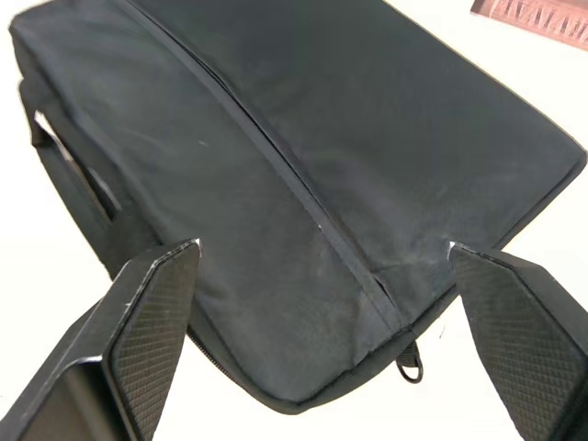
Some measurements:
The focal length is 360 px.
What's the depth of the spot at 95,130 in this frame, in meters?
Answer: 0.239
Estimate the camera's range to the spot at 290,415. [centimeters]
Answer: 17.6
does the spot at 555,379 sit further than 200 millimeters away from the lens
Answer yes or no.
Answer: No.
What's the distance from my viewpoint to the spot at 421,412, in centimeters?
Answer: 17.7
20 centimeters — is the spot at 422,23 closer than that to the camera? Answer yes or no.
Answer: No.
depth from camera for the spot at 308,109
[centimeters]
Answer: 24.7
